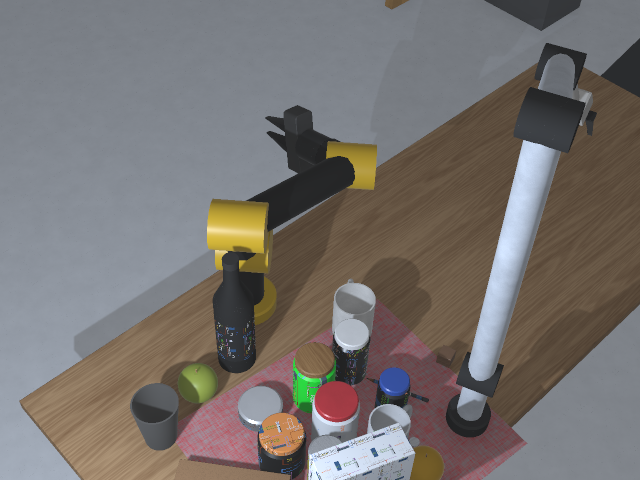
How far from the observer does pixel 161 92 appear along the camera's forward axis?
3383 mm

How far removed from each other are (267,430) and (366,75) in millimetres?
2219

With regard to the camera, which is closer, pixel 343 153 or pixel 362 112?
pixel 343 153

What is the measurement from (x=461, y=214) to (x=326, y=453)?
0.842m

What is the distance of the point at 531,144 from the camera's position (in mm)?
1063

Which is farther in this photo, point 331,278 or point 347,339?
point 331,278

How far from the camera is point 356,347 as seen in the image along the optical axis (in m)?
1.627

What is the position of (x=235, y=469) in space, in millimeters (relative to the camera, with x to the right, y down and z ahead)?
(-150, 407, 1550)

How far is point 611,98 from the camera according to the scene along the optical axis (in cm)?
236.6

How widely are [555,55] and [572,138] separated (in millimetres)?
448

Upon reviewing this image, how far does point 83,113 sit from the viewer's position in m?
3.285

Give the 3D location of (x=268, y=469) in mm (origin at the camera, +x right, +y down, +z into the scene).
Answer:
(-91, 407, 1552)

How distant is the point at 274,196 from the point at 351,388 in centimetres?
38.1

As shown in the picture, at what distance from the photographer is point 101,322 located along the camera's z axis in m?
2.629

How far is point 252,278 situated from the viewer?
174.0cm

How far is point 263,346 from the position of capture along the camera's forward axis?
1.779 meters

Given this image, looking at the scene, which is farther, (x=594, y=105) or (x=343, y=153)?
(x=594, y=105)
